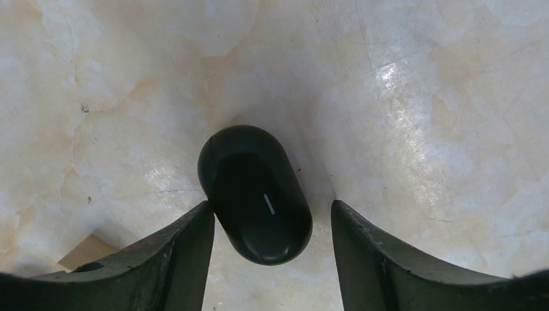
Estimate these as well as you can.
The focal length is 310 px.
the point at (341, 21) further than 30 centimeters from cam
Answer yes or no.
No.

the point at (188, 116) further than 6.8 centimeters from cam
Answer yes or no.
Yes.

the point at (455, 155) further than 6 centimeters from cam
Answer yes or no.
Yes.

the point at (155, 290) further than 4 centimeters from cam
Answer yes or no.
Yes.

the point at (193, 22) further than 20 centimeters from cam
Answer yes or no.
No.

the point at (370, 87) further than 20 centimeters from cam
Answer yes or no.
No.

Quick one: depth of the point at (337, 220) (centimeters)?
The point at (337, 220) sits about 13.0 centimeters away.

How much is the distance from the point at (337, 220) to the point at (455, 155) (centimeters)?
Best guess: 6.4 centimeters.

